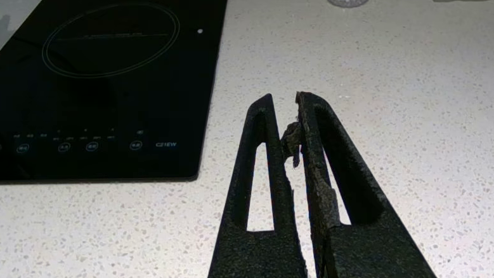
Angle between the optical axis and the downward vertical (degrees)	43
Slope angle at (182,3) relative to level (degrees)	0
